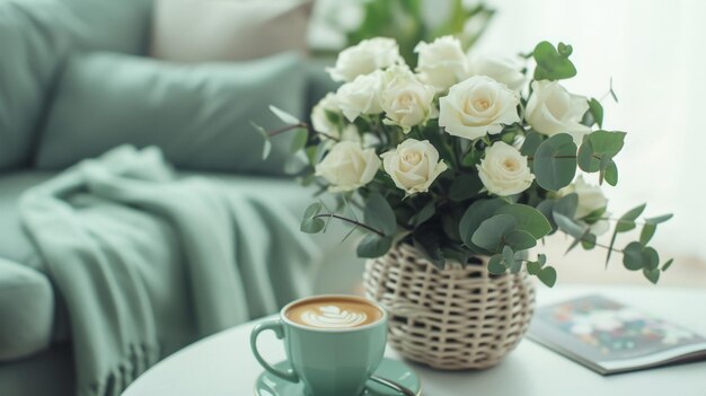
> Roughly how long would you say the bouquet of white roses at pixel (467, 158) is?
about 0.368 metres
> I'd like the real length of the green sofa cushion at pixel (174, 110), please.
about 0.434 metres
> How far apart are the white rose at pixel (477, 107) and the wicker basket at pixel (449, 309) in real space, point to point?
about 0.198 metres
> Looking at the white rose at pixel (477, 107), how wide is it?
about 0.069 metres
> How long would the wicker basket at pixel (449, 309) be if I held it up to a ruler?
about 0.155 metres
